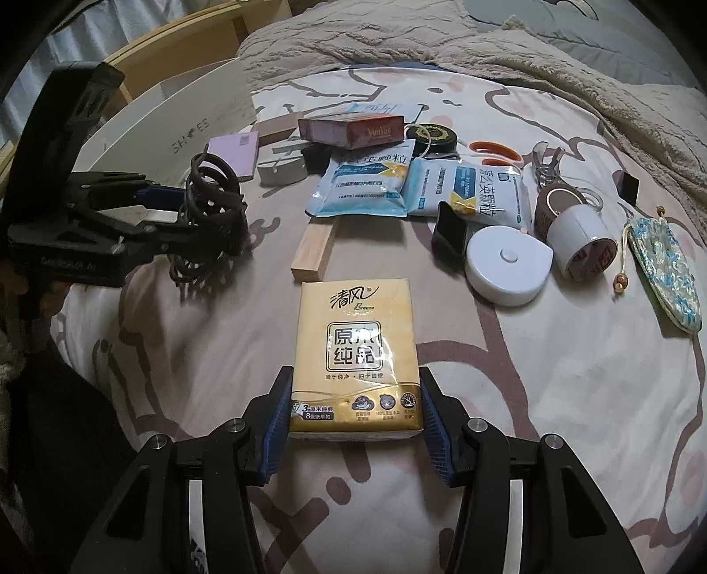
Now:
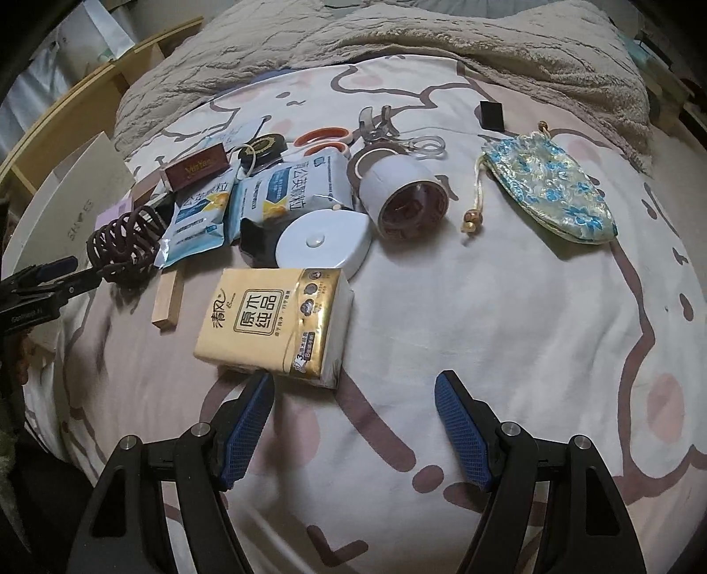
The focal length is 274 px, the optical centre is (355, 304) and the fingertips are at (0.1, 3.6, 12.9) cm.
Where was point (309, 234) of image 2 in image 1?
[504, 248]
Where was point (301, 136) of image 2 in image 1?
[474, 142]
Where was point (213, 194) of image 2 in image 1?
[390, 162]
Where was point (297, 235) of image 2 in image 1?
[490, 242]
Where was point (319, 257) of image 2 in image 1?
[512, 273]
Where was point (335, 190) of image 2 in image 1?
[521, 212]
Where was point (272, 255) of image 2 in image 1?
[464, 251]
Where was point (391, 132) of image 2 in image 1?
[558, 173]
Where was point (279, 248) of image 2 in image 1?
[470, 247]
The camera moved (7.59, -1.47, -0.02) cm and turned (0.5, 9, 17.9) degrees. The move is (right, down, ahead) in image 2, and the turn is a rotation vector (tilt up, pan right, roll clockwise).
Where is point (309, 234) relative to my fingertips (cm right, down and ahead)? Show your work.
In image 1: (504, 248)
Lens distortion: too large to triangulate
Depth ~ 15.3 cm
Right of the camera = (x - centre x) * depth / focal length = (309 - 355) * 15.3 / 274 = -2.6 cm
Down from the camera = (y - centre y) * depth / focal length = (234 - 304) * 15.3 / 274 = -3.9 cm
Offset = (right, down, depth) - fingertips = (-2.6, -3.9, 15.3) - (0.1, 3.6, 12.9) = (-2.7, -7.5, 2.4) cm
If I closed now, would that point be between the fingertips? no
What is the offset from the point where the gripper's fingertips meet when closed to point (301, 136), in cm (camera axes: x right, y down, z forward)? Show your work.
In image 1: (474, 142)
Lens distortion: too large to triangulate
Depth ~ 21.7 cm
Right of the camera ~ -5.1 cm
Down from the camera ~ -15.7 cm
Offset = (right, down, depth) - fingertips = (-5.1, -15.7, 21.7) - (0.1, 3.6, 12.9) = (-5.2, -19.3, 8.8) cm
If I closed now, would that point be between the fingertips? no
